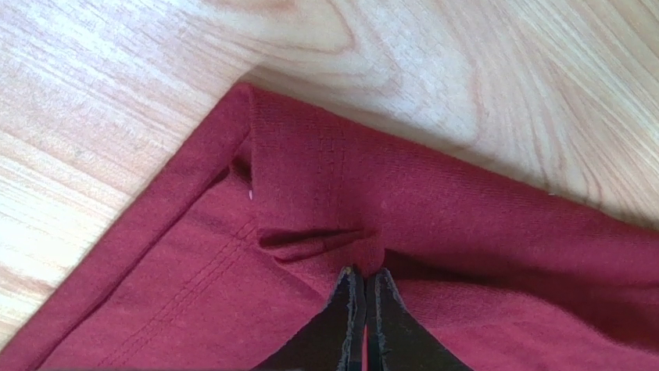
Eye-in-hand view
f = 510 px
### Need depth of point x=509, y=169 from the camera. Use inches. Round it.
It's 6 inches away.

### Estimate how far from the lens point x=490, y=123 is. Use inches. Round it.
The camera is 6 inches from point x=490, y=123.

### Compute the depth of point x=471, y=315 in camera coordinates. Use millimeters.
178 millimeters, roughly.

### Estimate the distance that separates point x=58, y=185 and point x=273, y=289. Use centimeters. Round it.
It comes to 7 centimeters.

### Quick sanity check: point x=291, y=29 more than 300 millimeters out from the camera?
no

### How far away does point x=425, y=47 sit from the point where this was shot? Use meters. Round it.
Roughly 0.14 meters.

